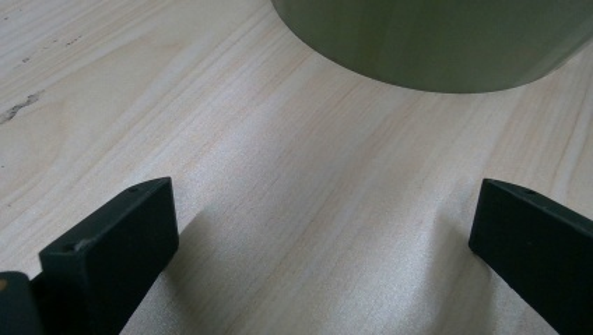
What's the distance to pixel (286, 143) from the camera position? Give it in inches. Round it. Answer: Around 4 inches.
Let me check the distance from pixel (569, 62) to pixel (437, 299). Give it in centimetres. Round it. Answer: It comes to 12 centimetres.
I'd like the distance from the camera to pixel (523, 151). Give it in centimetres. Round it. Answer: It's 11 centimetres away.
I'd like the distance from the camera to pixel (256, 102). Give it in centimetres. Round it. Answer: Maybe 12 centimetres.
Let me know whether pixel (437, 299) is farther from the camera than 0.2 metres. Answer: no
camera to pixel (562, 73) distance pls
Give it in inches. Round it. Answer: The depth is 5 inches.
